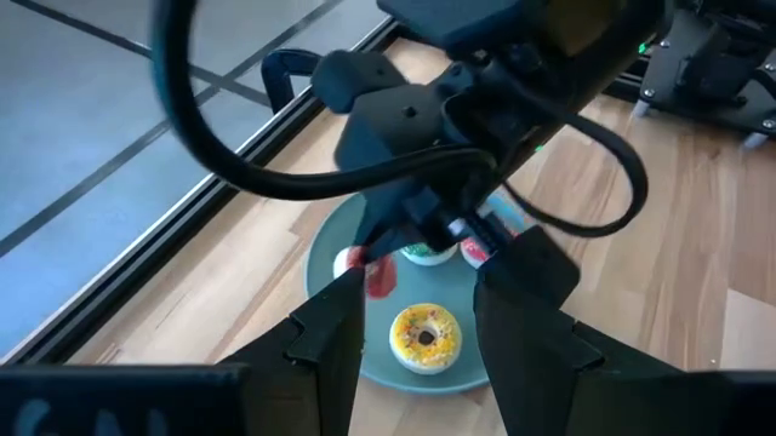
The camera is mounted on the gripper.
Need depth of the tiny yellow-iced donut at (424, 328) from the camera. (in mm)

Approximately 278 millimetres

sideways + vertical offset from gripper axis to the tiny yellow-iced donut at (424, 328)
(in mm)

14 millimetres to the right, 111 millimetres down

